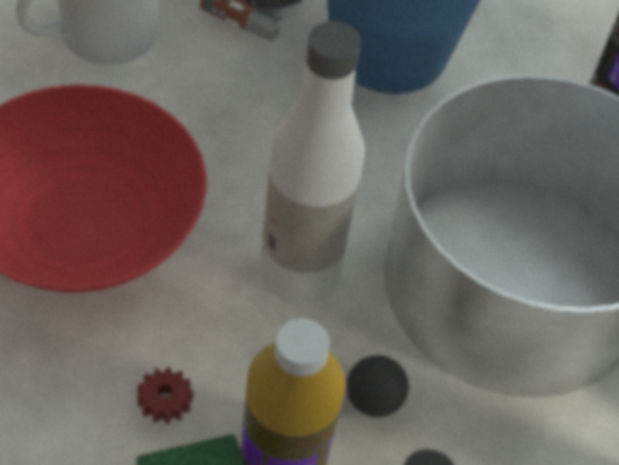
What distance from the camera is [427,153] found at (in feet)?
2.817

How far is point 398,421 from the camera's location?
2.639ft

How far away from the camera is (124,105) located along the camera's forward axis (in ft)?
2.941

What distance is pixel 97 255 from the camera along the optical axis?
85.9cm

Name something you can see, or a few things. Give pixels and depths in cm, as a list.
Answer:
- gear (159, 386): 78.9 cm

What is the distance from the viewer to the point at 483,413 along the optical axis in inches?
32.06

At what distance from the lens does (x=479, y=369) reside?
0.809 meters

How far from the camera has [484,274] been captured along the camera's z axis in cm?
88.1

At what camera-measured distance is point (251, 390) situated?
27.11 inches
